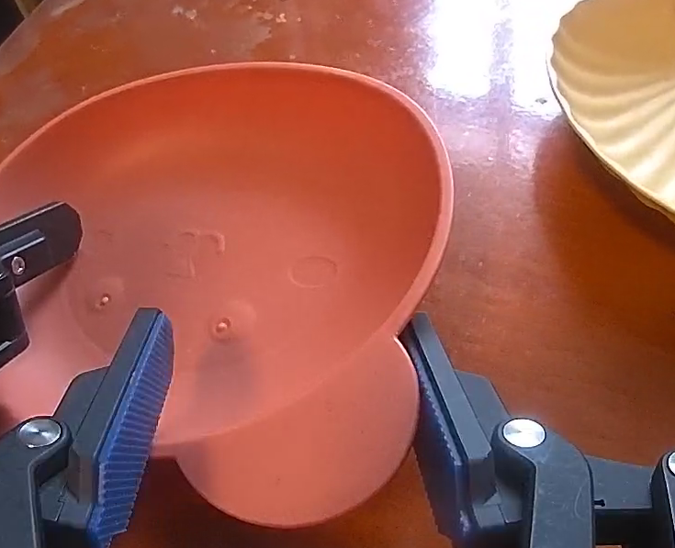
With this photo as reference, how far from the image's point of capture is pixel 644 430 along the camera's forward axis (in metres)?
0.124

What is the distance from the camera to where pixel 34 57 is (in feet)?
0.921

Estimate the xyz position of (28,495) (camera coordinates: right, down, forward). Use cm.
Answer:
(-4.0, 3.2, 6.4)

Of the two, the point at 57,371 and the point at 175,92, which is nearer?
the point at 57,371

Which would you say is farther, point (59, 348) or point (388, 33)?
point (388, 33)

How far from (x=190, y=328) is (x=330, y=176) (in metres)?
0.061

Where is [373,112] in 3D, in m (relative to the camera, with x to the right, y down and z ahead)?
(0.011, -0.047, 0.160)

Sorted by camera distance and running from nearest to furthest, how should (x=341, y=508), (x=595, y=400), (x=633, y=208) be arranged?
(x=341, y=508)
(x=595, y=400)
(x=633, y=208)

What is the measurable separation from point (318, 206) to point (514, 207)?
0.061 meters

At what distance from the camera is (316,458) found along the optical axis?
0.102 meters

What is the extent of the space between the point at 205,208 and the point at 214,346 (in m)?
0.050

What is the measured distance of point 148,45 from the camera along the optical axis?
26.2cm

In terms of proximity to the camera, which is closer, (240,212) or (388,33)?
(240,212)

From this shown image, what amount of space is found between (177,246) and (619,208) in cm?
14.1

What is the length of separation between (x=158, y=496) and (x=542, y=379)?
4.01 inches

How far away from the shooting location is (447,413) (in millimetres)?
90

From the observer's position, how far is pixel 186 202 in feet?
0.597

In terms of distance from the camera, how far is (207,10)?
274mm

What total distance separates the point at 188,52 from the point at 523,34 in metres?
0.157

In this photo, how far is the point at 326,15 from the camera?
251mm

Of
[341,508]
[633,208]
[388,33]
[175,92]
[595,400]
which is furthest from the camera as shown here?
[388,33]

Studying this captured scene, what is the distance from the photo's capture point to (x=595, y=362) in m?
0.137

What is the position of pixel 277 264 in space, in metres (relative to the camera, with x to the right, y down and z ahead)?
(-0.017, -0.003, 0.163)
